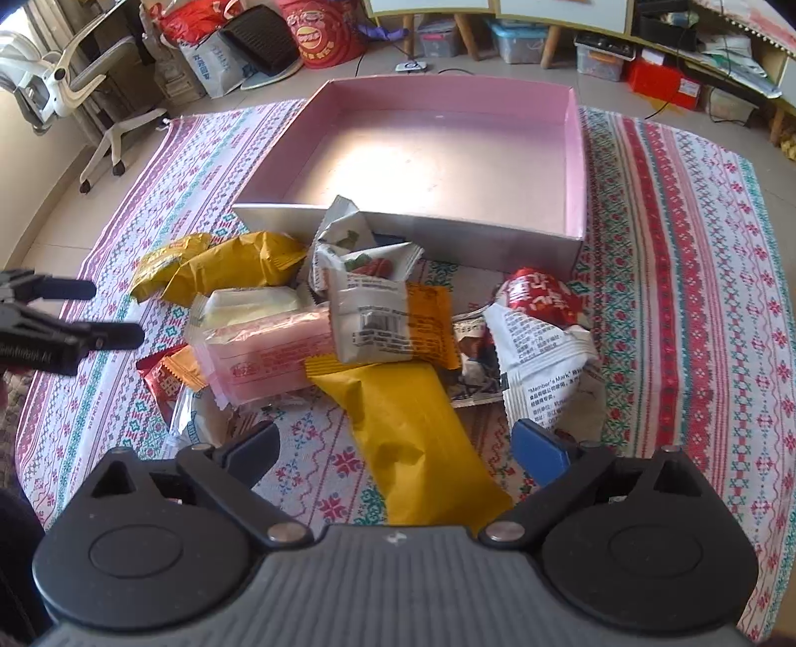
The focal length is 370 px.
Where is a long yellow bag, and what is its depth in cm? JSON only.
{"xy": [413, 438], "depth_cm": 15.4}
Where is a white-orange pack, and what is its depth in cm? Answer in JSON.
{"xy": [388, 324], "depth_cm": 17.8}
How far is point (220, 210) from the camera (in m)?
0.33
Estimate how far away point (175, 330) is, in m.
0.28
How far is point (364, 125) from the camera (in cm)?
33.6
